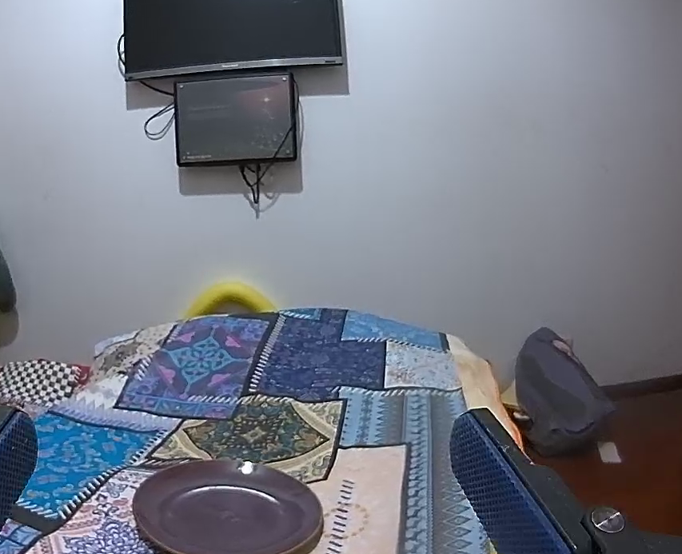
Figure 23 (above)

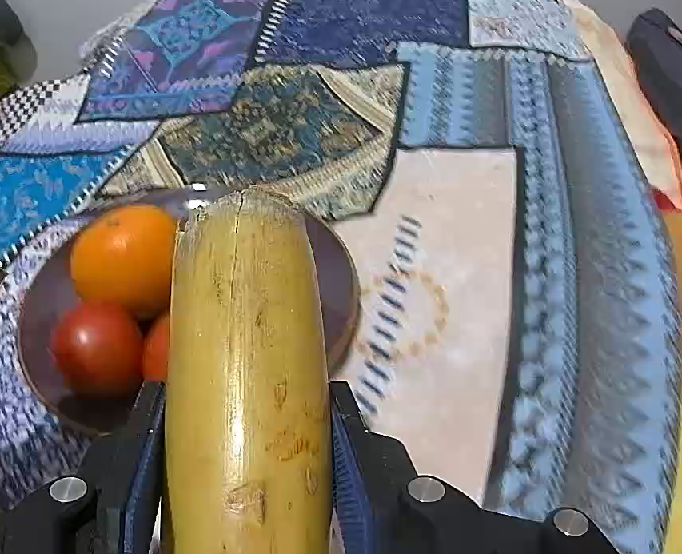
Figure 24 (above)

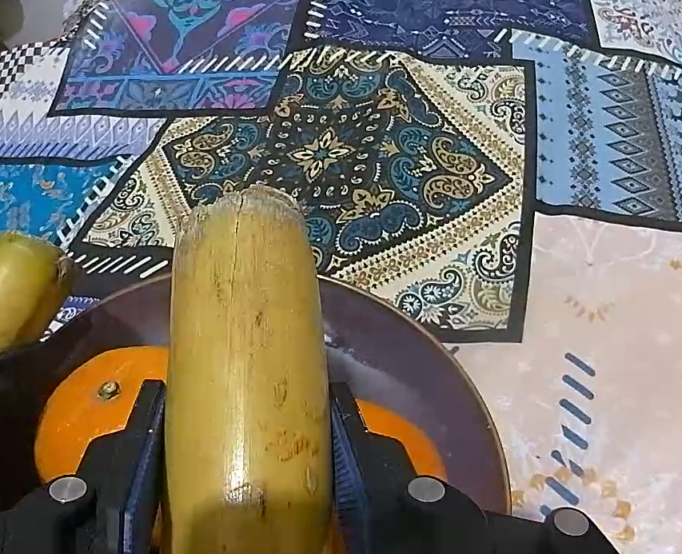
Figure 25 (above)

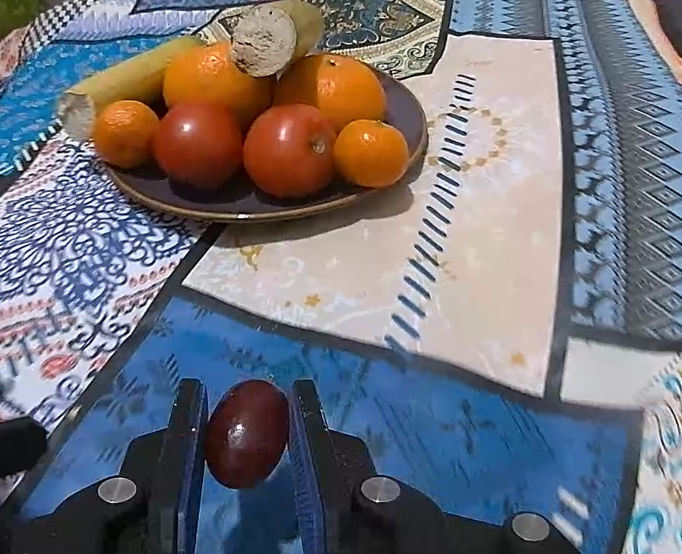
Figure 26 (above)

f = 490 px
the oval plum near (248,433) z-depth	0.1 meters.
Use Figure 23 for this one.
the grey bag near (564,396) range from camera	1.5 meters.
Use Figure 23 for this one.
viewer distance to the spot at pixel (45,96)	1.5 meters.
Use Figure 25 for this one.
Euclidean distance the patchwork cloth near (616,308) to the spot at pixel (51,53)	0.4 meters.
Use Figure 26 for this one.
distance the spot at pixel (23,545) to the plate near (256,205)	0.2 meters.
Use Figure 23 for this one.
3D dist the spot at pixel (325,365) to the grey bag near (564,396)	1.1 meters.
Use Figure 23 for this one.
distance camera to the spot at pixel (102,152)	1.5 meters.
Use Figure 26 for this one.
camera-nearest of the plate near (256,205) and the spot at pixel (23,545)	The spot at pixel (23,545).
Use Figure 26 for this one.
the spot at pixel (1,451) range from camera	0.1 meters.
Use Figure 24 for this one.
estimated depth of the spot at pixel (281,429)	0.1 meters.
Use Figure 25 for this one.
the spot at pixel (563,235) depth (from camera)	0.2 meters.
